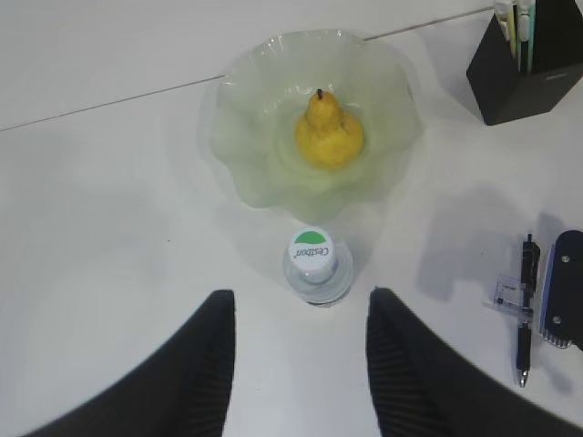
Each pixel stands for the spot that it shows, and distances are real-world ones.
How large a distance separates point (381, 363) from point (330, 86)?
1.498ft

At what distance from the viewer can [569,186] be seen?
47.4 centimetres

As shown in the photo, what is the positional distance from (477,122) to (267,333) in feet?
1.07

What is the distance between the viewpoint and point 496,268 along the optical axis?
458 mm

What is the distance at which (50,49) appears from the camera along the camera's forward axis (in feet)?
1.96

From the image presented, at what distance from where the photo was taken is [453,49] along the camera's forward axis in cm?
53.4

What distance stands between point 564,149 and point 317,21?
32.2cm

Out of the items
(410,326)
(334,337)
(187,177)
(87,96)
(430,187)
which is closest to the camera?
(410,326)

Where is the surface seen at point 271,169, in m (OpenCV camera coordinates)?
(-0.023, -0.039, 0.507)

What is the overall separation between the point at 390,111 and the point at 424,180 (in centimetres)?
8.4

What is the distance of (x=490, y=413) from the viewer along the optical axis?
0.07 meters

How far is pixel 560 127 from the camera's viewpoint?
493mm

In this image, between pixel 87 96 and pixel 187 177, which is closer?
pixel 187 177

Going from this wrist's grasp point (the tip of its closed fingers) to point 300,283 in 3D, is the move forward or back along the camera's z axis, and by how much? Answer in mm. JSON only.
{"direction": "forward", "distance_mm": 216}

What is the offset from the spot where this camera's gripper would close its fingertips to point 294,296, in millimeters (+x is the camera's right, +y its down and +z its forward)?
(1, 66, 351)

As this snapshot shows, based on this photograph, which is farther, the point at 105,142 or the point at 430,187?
the point at 105,142

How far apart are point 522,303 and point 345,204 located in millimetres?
197

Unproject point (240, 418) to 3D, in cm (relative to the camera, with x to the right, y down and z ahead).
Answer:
(-5.1, 21.2, 44.5)

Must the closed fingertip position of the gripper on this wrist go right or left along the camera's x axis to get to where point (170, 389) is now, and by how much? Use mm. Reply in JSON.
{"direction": "left", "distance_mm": 22}

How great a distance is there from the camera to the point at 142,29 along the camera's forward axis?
59.0 cm

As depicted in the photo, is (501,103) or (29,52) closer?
(501,103)

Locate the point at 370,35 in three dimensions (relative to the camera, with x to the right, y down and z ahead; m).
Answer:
(0.096, -0.207, 0.552)

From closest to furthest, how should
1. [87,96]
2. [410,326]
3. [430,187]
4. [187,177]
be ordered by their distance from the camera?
[410,326], [430,187], [187,177], [87,96]

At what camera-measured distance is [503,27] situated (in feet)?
1.39

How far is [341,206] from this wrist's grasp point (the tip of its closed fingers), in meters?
0.33

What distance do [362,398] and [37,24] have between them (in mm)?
622

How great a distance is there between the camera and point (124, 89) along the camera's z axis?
56.7cm
